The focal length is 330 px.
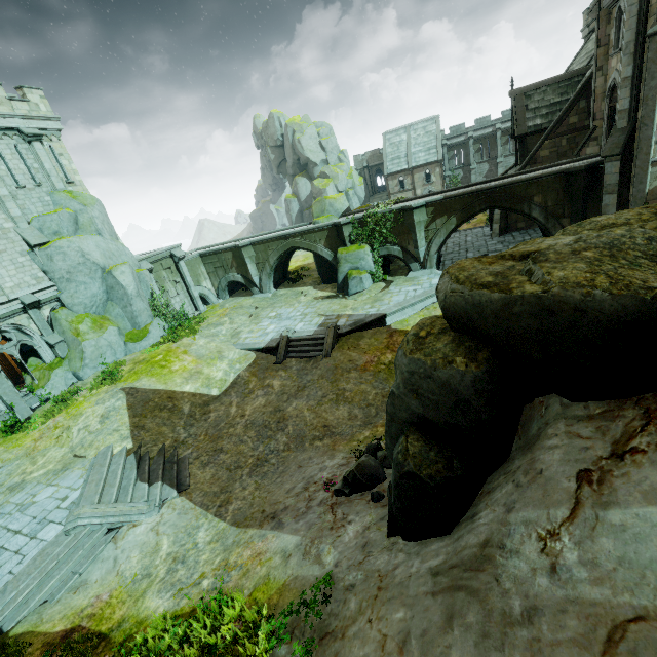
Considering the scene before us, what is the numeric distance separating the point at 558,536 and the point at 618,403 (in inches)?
62.1

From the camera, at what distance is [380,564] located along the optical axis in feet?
17.3

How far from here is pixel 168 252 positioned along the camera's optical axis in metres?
26.8

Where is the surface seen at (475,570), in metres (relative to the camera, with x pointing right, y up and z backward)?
(1.66, -2.73, -3.71)

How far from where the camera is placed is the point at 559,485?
347 cm

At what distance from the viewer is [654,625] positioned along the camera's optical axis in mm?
2336

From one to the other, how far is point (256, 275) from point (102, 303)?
11892 millimetres

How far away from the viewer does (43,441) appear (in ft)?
51.6

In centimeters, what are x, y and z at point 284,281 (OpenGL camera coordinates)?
(-428, 458, -3222)

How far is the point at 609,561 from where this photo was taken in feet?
9.07

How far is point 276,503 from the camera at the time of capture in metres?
10.1

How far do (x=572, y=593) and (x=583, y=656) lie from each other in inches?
16.2

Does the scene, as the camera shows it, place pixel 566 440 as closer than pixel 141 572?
Yes

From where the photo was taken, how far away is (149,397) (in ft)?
54.6

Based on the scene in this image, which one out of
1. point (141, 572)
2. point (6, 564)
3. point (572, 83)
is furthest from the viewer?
point (572, 83)

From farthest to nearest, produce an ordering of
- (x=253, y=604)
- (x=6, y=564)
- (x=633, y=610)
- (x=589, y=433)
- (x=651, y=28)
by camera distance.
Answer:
(x=651, y=28) > (x=6, y=564) > (x=253, y=604) > (x=589, y=433) > (x=633, y=610)

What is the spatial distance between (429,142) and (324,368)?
46300mm

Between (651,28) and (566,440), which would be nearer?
(566,440)

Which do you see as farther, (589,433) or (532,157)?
(532,157)

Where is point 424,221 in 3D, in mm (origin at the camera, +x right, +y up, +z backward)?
(6570, 7343, -22484)

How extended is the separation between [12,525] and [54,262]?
14.1 m

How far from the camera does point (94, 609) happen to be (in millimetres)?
8531

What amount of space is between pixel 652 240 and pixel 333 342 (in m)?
15.0
